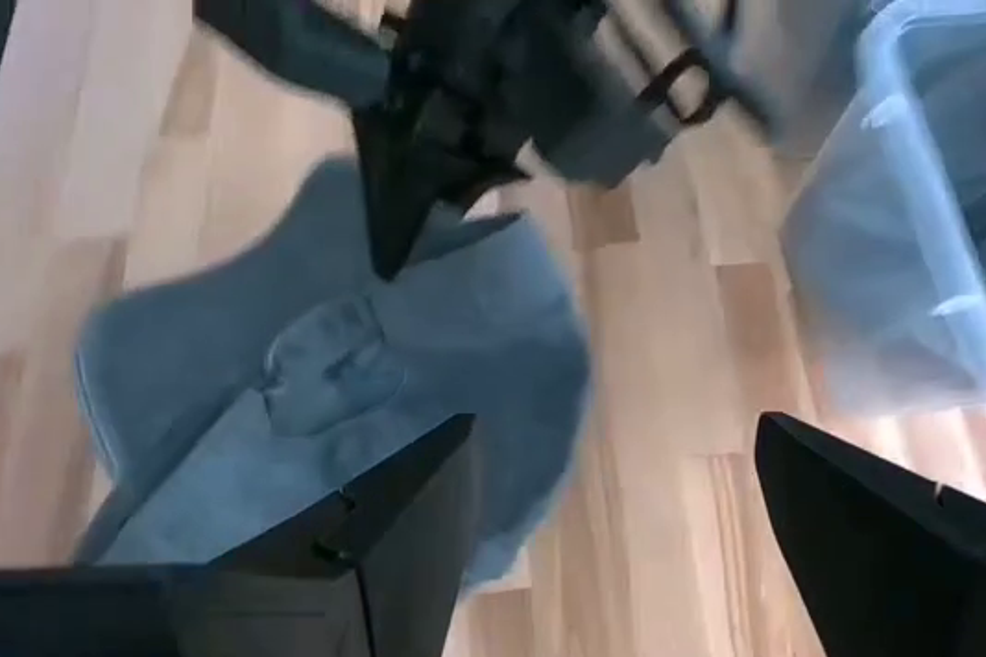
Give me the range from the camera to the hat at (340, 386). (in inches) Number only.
12
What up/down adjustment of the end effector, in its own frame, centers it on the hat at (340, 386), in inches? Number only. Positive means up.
-3
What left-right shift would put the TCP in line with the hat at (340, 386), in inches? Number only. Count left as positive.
+5
